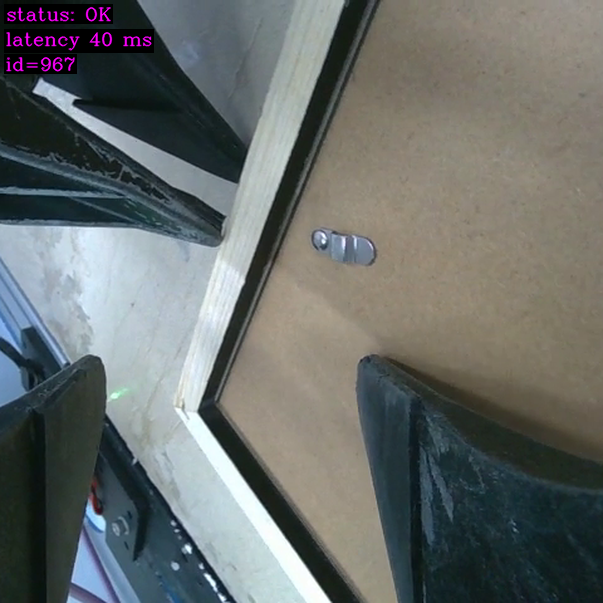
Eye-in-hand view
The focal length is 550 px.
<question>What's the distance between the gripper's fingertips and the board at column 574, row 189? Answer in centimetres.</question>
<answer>8.9cm</answer>
